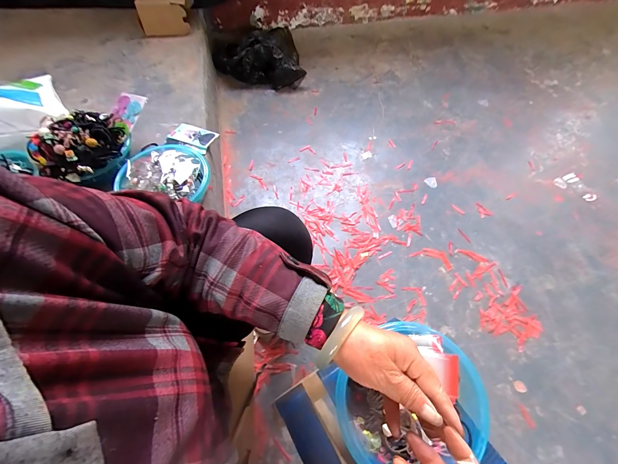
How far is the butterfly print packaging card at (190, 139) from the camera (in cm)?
87.5
